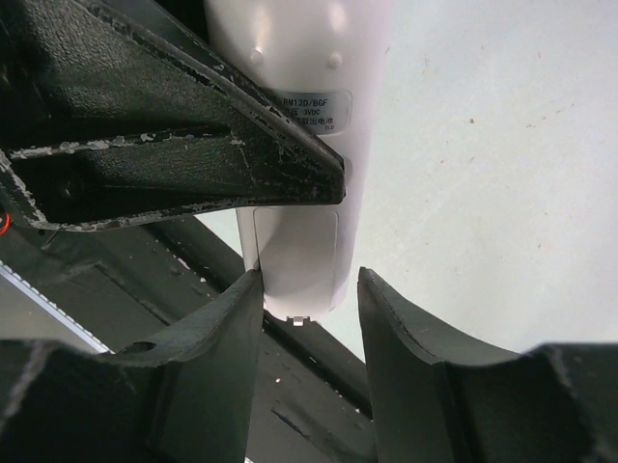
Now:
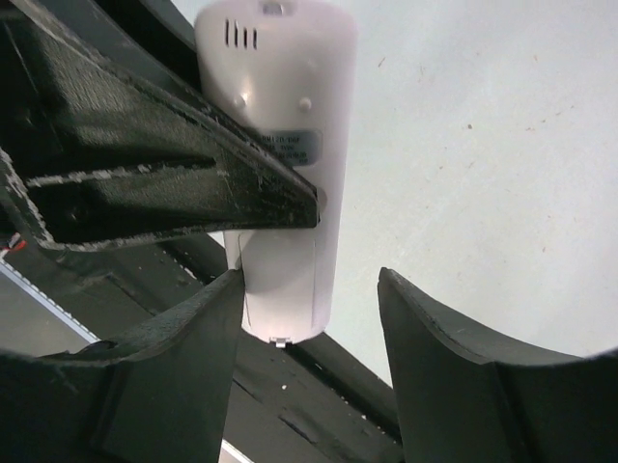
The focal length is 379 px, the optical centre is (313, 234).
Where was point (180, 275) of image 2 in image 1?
[172, 265]
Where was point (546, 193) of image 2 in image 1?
[543, 190]
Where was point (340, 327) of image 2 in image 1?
[336, 320]
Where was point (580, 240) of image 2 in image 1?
[575, 237]
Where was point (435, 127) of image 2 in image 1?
[437, 120]
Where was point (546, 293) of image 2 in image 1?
[539, 289]
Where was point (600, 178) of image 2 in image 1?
[596, 177]
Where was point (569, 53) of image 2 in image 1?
[571, 50]
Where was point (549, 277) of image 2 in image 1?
[544, 273]
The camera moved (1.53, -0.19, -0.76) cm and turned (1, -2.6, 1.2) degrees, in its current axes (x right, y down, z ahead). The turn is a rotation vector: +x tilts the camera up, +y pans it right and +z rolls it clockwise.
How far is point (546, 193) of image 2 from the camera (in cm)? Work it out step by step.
Same point in image 1: (543, 190)
Lens distortion: small
With the camera's turn undone = (543, 190) rotated by (-1, 2.6, -1.2) degrees = (566, 190)
Parallax in x = 566 − 546 = 20 px
Pixels from centre = 566 − 313 = 253 px
Depth = (focal length × move right − pixels from centre × move ahead) ÷ parallax = (379 × 1.53 − 253 × (-0.76)) ÷ 20 = (579.87 − (-192.28)) ÷ 20 = 772.15 ÷ 20 = 38.6 cm
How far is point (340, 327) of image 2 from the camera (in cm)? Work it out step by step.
Same point in image 1: (336, 320)
Lens distortion: small
With the camera's turn undone = (336, 320) rotated by (-1, 2.6, -1.2) degrees = (355, 327)
Parallax in x = 355 − 340 = 15 px
Pixels from centre = 355 − 313 = 42 px
Depth = (focal length × move right − pixels from centre × move ahead) ÷ parallax = (379 × 1.53 − 42 × (-0.76)) ÷ 15 = (579.87 − (-31.92)) ÷ 15 = 611.79 ÷ 15 = 40.8 cm
